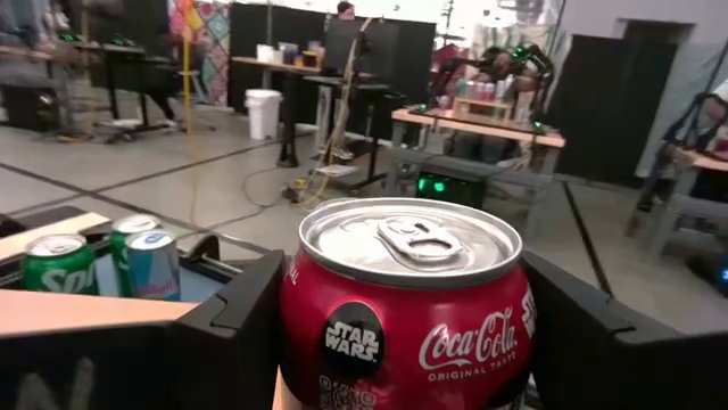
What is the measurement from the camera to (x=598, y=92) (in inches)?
153.78

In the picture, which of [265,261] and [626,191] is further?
[626,191]

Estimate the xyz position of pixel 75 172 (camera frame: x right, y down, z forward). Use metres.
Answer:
(-2.529, -0.302, 3.153)

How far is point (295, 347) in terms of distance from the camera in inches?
3.09

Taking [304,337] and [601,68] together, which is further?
[601,68]

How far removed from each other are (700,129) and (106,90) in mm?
6294

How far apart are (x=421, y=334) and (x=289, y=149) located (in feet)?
13.60

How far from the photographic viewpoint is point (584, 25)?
386.5 centimetres

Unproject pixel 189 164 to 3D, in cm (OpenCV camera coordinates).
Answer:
(-180.5, -43.5, 372.0)

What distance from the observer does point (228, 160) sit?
4.03 meters

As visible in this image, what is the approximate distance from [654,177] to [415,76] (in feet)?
7.54

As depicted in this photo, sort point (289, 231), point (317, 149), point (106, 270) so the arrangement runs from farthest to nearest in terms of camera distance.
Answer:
1. point (317, 149)
2. point (289, 231)
3. point (106, 270)

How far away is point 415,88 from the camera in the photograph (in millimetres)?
3526

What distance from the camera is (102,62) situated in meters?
4.33

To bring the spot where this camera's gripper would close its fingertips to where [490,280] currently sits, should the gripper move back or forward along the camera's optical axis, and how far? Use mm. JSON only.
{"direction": "back", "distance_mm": 32}

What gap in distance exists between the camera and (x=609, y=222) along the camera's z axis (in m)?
3.35

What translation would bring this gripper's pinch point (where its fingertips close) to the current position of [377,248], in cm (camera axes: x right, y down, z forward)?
(-0.8, -0.9, -2.5)

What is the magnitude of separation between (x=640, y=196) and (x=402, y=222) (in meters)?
4.09

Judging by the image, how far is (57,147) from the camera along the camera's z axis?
3760 millimetres

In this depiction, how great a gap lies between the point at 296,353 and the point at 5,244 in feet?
2.63

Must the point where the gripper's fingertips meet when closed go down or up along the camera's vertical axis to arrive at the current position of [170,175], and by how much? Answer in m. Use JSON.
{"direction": "up", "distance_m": 0.311}

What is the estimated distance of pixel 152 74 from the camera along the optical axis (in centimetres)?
458.1

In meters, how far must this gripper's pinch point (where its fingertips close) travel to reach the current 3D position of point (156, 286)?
0.43

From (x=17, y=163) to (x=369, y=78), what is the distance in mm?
3183

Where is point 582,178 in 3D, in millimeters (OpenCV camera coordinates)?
(2501, -336, 4220)

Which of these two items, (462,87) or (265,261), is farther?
(462,87)

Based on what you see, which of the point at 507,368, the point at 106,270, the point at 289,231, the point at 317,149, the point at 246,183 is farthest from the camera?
the point at 317,149
